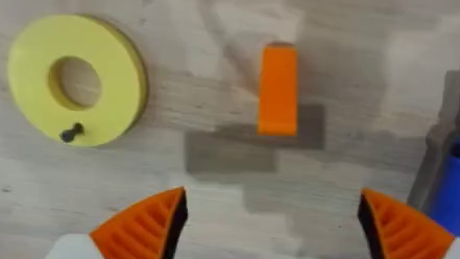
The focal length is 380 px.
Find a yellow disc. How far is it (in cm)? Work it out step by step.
Pixel: (61, 37)
Opposite edges: (9, 80), (145, 80)
Size in pixels = 145 - 9 = 136 px
True size: about 9.1 cm
Depth = focal length * true size / size in pixels = 380 * 9.1 / 136 = 25.4 cm
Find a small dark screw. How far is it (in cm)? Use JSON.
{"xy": [69, 134], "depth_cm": 25.7}
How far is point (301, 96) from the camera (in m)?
0.272
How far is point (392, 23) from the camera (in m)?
0.254
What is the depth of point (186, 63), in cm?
26.5
